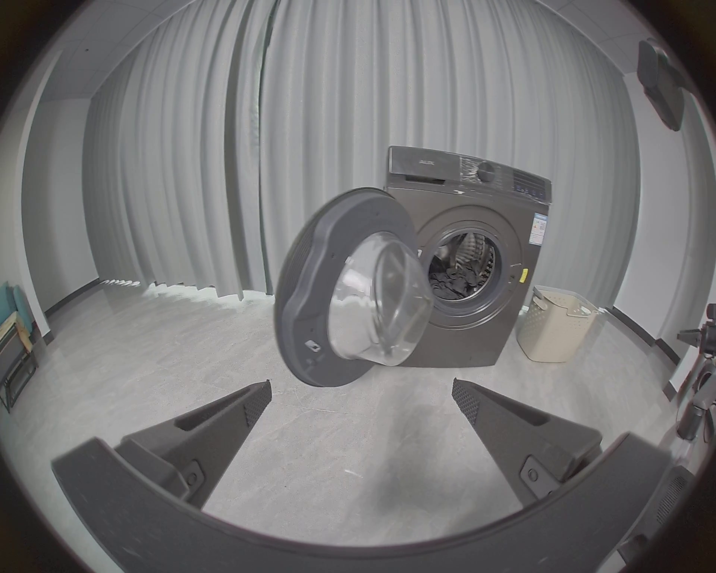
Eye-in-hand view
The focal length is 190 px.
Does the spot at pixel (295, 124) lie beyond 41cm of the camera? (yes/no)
Yes
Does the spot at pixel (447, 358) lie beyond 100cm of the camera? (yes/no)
No
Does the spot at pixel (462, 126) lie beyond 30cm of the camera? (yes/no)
Yes
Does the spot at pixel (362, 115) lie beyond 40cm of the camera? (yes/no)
Yes
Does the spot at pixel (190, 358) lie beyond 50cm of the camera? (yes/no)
Yes
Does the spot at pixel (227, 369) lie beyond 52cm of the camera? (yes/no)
Yes
